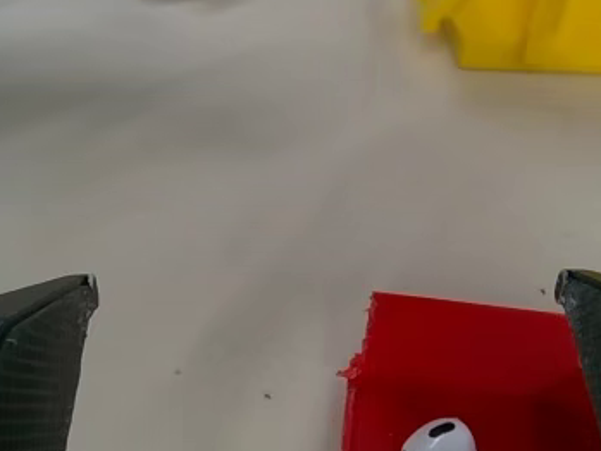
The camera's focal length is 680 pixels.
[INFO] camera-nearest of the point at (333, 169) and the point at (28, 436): point at (28, 436)
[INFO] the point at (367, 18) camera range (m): 0.39
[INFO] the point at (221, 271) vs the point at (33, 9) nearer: point at (221, 271)
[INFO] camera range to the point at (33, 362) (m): 0.08
